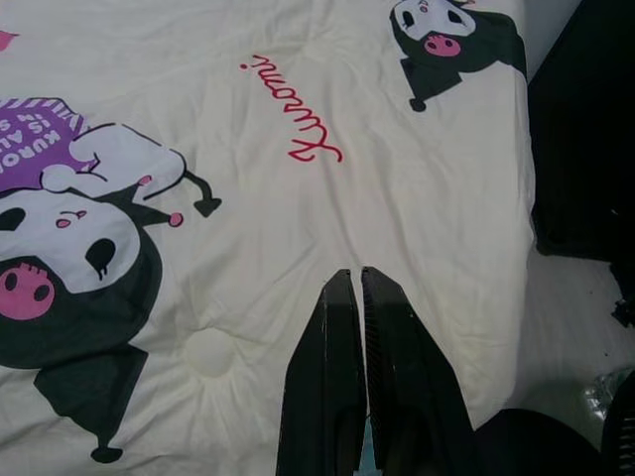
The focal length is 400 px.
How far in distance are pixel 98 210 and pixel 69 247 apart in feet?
0.104

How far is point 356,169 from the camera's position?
0.339m

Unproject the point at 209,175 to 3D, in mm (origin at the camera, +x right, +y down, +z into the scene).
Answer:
(-84, -47, 317)

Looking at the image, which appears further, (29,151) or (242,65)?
(242,65)

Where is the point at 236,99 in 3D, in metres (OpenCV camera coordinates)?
(-0.072, -0.122, 0.362)

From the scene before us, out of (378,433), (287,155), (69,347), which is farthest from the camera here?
(287,155)

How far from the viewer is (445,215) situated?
0.320 meters

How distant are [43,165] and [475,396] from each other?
35.6cm

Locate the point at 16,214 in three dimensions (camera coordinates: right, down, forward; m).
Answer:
(-0.205, -0.014, 0.275)

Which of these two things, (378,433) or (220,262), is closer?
(378,433)

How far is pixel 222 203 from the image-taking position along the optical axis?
0.308 m

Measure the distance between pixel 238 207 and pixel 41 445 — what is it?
206mm

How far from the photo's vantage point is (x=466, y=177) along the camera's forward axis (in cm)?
34.2

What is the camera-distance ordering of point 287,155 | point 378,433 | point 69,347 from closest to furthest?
1. point 378,433
2. point 69,347
3. point 287,155

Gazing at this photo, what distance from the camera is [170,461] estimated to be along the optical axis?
0.282 metres

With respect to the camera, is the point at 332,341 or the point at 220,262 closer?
the point at 332,341

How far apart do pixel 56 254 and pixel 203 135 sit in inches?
5.57

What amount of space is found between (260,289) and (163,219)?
0.289 feet

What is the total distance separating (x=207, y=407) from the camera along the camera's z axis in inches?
10.78

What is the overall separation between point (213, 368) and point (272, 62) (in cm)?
29.1

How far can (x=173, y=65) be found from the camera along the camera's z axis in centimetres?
37.5

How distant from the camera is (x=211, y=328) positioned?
0.280m

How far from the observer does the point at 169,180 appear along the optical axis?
1.012 ft
